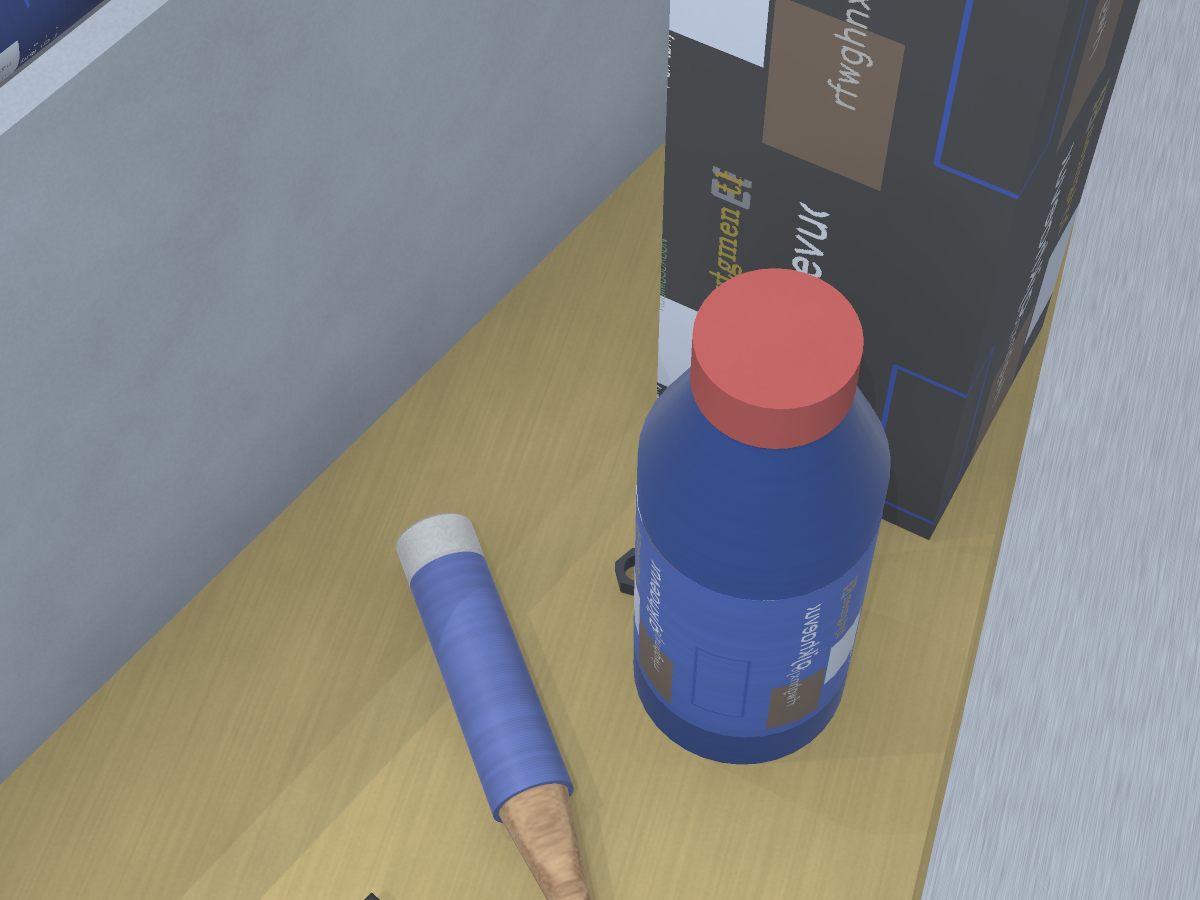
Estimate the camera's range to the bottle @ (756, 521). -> The camera is 0.391 meters from the bottle @ (756, 521).
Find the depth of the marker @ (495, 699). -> About 0.463 meters.
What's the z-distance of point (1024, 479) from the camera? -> That's 1.373 meters.
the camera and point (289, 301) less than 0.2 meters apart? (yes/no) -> No
